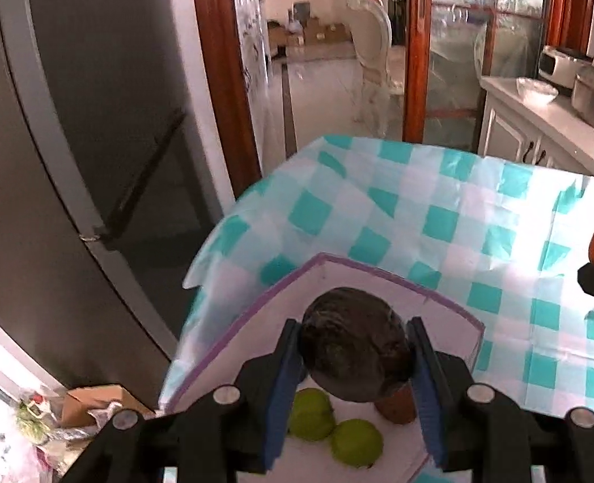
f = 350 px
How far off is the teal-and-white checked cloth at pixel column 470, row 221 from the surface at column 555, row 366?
29.4 centimetres.
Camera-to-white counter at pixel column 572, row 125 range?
78.5 centimetres.
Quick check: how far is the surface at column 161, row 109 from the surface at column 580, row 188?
104.8 centimetres.
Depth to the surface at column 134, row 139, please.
73.1 centimetres.
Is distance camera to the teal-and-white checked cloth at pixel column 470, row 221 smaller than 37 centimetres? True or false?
False.
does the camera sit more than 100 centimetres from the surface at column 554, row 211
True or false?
False.
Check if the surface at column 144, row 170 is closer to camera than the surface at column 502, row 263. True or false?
False.
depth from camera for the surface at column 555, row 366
39.8 centimetres.
